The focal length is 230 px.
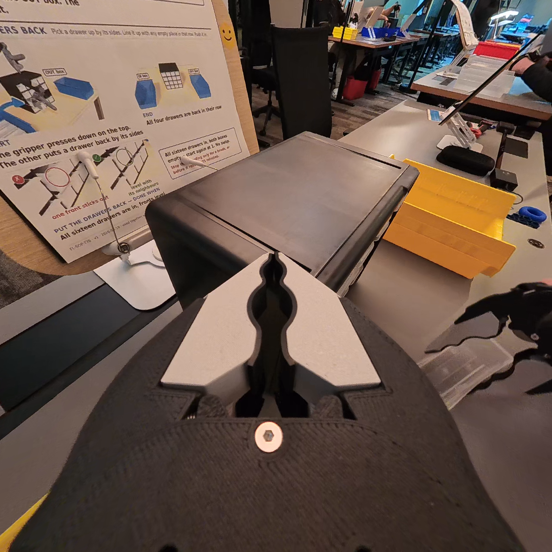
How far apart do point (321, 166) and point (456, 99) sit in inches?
74.67

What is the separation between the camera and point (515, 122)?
4.464 feet

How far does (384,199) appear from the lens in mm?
218

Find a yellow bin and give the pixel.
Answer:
(448,215)

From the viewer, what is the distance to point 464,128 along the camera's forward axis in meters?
1.044

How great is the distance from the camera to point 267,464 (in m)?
0.046

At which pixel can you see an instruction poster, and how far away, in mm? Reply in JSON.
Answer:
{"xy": [104, 119], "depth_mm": 226}

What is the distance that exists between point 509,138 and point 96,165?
1.772 meters

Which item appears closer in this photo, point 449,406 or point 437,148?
point 449,406

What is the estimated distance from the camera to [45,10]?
18.2 centimetres

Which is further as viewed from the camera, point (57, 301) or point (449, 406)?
point (57, 301)

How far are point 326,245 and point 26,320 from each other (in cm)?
43.7

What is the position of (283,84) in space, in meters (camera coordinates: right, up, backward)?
(0.027, 0.672, -0.811)

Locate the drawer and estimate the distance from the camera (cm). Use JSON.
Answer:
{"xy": [460, 373], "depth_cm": 32.6}

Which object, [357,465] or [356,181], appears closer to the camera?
[357,465]

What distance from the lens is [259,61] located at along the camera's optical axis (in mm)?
2533

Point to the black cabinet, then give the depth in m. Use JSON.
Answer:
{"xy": [286, 203], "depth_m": 0.201}

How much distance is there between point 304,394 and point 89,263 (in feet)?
0.909

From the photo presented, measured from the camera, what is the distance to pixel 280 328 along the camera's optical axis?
17.2cm

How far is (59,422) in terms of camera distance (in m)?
0.261

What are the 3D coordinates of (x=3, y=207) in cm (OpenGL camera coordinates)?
(-22.5, 5.7, -19.2)
